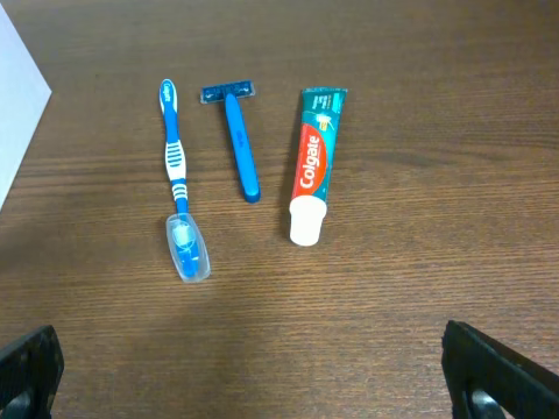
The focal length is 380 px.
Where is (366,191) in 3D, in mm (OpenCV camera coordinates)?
(56, -12, 253)

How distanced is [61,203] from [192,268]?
0.115 meters

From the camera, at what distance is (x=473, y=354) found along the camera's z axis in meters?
0.086

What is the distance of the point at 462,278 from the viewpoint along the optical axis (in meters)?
0.219

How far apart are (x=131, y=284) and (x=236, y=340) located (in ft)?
0.231

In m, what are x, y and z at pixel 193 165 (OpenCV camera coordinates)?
(-0.061, -0.031, 0.264)

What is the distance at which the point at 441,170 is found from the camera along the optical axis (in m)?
0.263

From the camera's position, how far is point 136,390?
7.09 inches

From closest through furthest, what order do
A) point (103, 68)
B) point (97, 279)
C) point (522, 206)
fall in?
point (97, 279)
point (522, 206)
point (103, 68)

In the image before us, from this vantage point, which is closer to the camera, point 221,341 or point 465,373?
point 465,373

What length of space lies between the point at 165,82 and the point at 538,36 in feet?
1.077

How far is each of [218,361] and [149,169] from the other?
142 mm

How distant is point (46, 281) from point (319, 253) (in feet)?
0.536

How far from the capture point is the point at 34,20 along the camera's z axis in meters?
0.384

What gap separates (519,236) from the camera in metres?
0.235

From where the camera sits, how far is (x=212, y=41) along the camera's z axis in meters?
0.354

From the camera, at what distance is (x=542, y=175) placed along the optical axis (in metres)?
0.262

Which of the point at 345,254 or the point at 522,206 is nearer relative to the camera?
the point at 345,254

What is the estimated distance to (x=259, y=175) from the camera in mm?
260

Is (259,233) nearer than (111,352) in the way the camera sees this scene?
No

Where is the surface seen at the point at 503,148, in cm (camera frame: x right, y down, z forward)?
(15.4, -4.2, 27.6)

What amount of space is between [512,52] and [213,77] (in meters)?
0.257

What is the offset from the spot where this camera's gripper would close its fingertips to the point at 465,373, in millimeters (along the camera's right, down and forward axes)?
(51, 2, -6)

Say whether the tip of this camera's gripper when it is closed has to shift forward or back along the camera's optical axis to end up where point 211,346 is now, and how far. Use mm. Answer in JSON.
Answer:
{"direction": "forward", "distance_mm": 99}

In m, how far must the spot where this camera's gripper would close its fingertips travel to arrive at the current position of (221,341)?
0.109

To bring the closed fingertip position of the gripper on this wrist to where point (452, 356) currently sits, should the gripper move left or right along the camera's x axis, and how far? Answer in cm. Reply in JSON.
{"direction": "right", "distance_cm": 5.1}

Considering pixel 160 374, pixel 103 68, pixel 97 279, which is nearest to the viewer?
pixel 160 374
